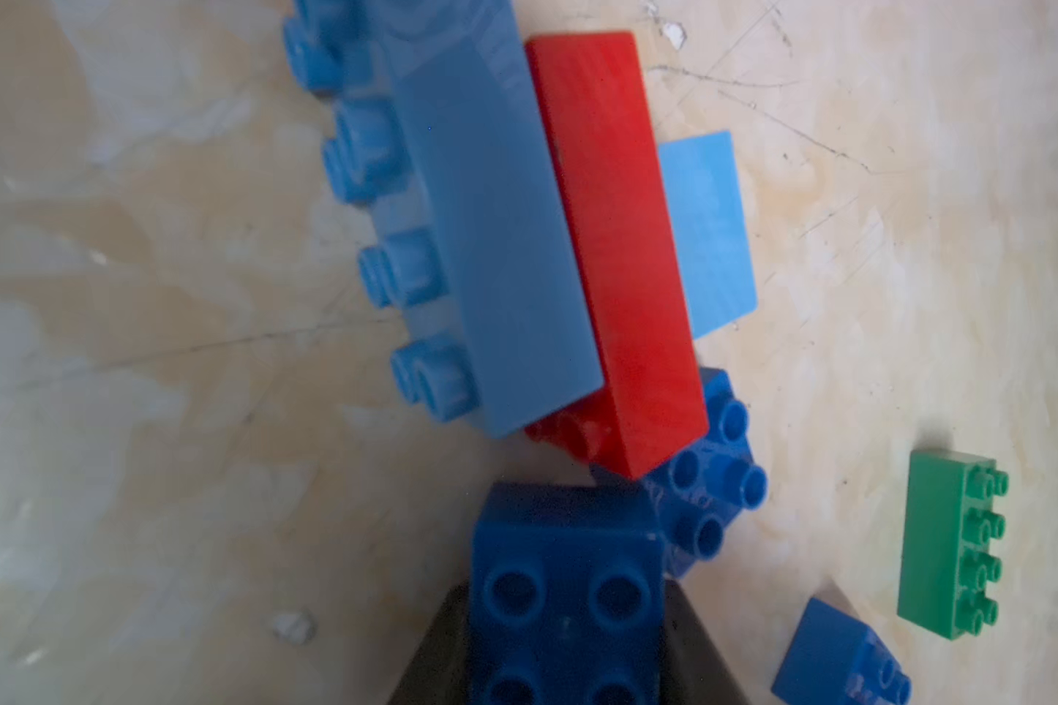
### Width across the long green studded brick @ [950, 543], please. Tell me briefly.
About 1.3 inches, judging by the image.

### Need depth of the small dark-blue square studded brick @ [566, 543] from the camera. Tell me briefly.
It's about 3.1 inches away.

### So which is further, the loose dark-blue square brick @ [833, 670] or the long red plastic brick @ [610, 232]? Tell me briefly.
It's the loose dark-blue square brick.

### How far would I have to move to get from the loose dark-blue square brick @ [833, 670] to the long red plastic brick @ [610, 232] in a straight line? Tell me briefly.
It comes to 5.9 inches.

